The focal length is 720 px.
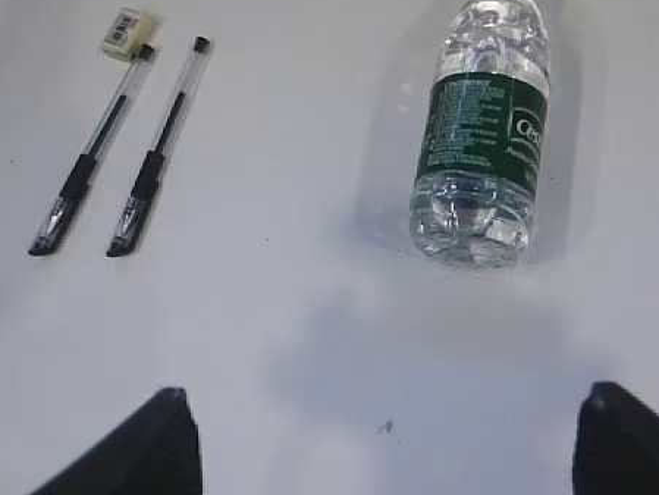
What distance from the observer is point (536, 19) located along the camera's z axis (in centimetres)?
36.9

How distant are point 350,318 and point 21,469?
198 mm

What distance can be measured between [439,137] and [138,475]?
0.895ft

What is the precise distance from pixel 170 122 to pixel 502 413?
265mm

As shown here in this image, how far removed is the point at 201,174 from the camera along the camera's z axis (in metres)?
0.44

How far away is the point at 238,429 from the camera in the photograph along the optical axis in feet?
1.25

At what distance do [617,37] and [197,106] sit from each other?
253 mm

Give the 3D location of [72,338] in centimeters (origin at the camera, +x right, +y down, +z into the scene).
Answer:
(-14.6, 5.2, 42.8)

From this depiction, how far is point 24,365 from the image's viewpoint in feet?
1.42

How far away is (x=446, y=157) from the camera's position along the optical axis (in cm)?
33.6

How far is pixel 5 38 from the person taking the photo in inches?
20.69

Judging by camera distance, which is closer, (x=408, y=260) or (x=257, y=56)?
(x=408, y=260)

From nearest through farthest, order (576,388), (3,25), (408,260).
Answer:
(576,388) < (408,260) < (3,25)

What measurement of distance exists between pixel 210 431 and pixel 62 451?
0.09m

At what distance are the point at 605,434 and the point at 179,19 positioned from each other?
44.7 cm

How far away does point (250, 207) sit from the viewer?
1.393ft

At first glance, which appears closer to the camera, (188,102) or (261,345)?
(261,345)

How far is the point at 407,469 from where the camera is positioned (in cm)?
34.9

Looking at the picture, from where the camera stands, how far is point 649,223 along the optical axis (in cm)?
35.4

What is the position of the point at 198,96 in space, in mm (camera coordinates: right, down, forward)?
(-81, -95, 462)

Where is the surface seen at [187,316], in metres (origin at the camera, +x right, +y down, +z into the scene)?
(-0.079, 0.039, 0.412)

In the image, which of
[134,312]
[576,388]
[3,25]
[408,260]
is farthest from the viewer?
[3,25]
